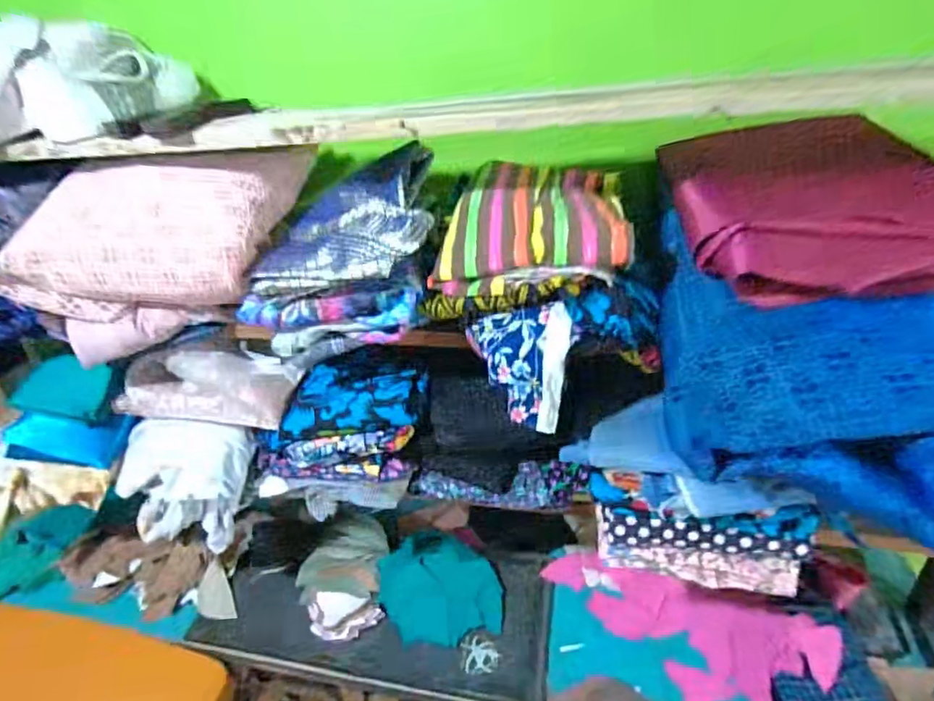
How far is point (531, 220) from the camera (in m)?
0.58
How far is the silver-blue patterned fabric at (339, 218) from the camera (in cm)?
61.8
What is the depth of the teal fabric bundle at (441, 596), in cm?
86.6
